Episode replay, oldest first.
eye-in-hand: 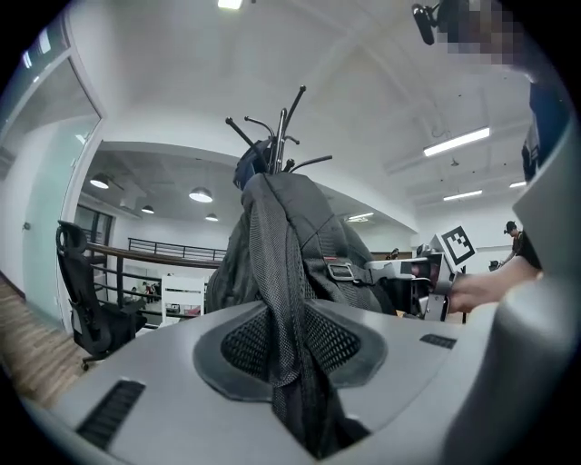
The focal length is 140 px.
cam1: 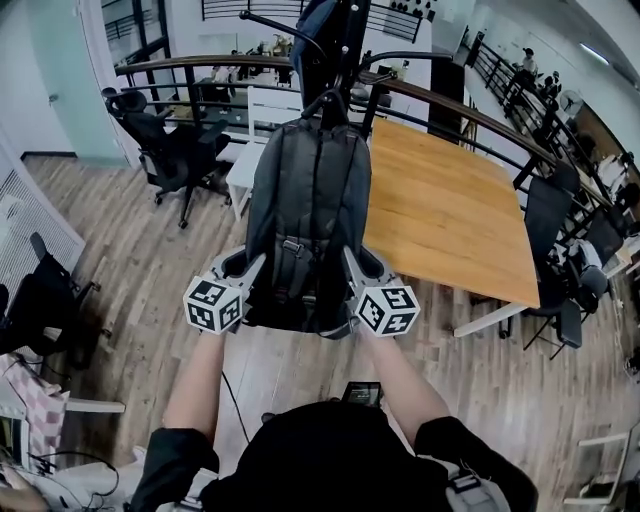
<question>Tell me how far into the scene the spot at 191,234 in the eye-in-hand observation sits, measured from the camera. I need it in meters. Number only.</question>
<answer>5.80</answer>
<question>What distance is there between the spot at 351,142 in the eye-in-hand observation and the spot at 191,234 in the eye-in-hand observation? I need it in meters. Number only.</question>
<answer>7.14</answer>
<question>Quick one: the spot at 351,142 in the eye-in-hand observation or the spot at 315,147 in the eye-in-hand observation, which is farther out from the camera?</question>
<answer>spot at 351,142 in the eye-in-hand observation</answer>
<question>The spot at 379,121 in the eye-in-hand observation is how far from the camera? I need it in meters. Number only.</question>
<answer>1.94</answer>
